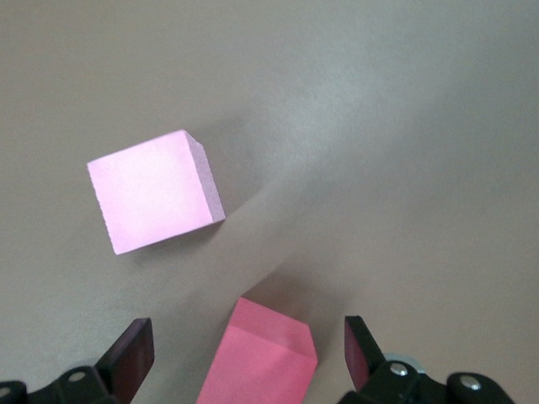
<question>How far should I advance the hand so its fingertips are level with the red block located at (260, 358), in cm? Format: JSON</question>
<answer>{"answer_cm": 3.0}</answer>
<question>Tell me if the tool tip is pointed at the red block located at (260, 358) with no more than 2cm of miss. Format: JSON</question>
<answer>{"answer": false}</answer>
